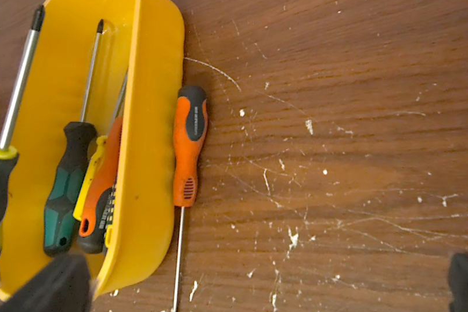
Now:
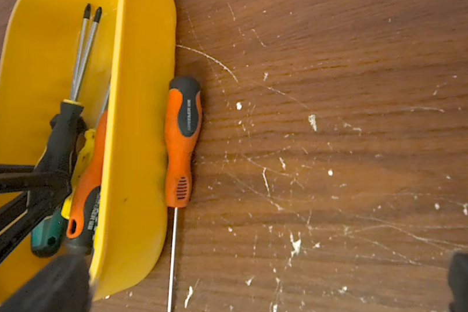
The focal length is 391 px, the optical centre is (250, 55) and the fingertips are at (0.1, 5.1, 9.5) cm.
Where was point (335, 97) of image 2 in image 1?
[329, 104]
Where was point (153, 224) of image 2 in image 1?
[162, 222]
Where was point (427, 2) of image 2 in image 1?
[411, 18]
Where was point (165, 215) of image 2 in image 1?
[172, 214]
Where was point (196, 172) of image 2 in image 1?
[202, 174]
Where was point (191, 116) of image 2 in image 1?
[198, 122]
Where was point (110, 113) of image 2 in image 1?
[125, 120]
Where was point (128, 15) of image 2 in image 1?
[142, 30]
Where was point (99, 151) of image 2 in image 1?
[113, 155]
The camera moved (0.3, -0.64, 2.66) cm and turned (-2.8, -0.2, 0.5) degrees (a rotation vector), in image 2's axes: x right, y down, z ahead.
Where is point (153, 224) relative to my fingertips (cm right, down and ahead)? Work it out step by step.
Same point in image 1: (162, 222)
Lens distortion: small
Corrected for the turn = (162, 222) rotated by (2.8, 0.2, -0.5) degrees = (166, 200)
Parallax in y = 200 − 224 = -24 px
Pixels from centre = 200 − 55 = 145 px
Depth = (focal length × move down − pixels from centre × move ahead) ÷ parallax = (391 × (-0.64) − 145 × 2.66) ÷ (-24) = (-250.24 − 385.7) ÷ (-24) = -635.94 ÷ (-24) = 26.5 cm
Right of the camera ≈ -6.6 cm
Down from the camera ≈ 10.7 cm
From the fingertips = (right, down, depth) − fingertips = (-6.6, 10.7, 26.5) − (0.1, 5.1, 9.5) = (-6.7, 5.6, 17.0) cm
Between the fingers? no
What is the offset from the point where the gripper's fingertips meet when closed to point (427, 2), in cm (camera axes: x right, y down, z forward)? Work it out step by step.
Same point in image 1: (411, 18)
Lens distortion: small
Corrected for the turn = (411, 18) rotated by (2.8, 0.2, -0.5) degrees = (413, -3)
Parallax in x = 413 − 427 = -14 px
Pixels from centre = 413 − 250 = 163 px
Depth = (focal length × move right − pixels from centre × move ahead) ÷ parallax = (391 × 0.3 − 163 × 2.66) ÷ (-14) = (117.3 − 433.58) ÷ (-14) = -316.28 ÷ (-14) = 22.6 cm
Right of the camera ≈ 10.2 cm
Down from the camera ≈ -2.9 cm
From the fingertips = (right, down, depth) − fingertips = (10.2, -2.9, 22.6) − (0.1, 5.1, 9.5) = (10.1, -8.0, 13.1) cm
Between the fingers? no
